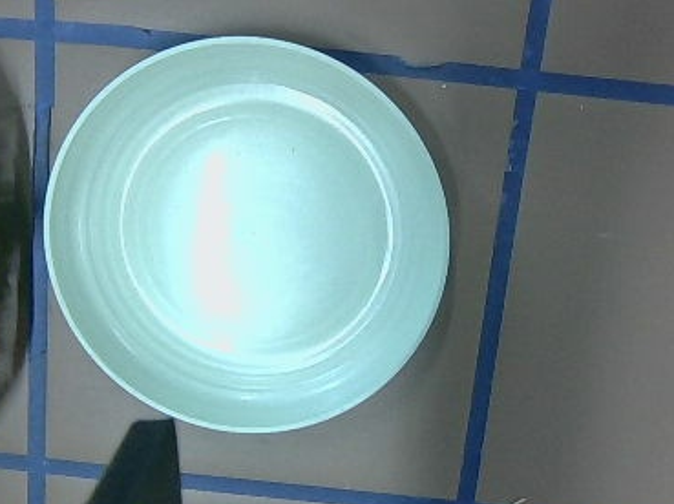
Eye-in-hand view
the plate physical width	19.5 centimeters
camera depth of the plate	43.0 centimeters
